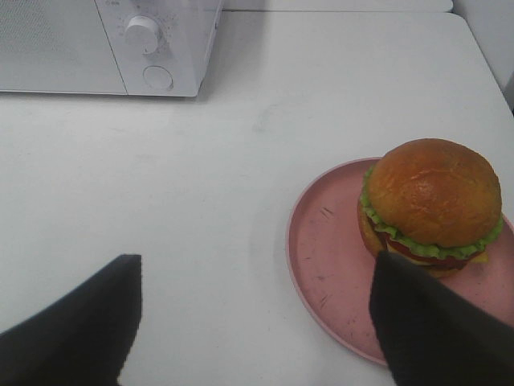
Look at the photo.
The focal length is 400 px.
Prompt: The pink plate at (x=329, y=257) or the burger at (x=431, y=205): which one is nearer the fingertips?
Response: Weighing the pink plate at (x=329, y=257) against the burger at (x=431, y=205), the one closer to the hand is the burger.

